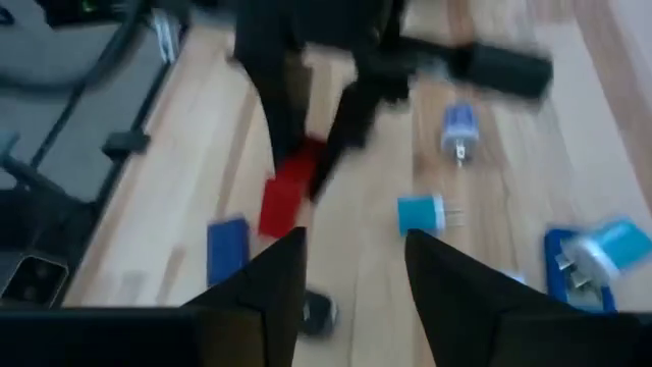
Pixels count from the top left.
the blue block near (227, 238) lateral offset from the gripper axis	left by 0.098 m
forward TCP travel left to the blue block near (227, 238)	0.160 m
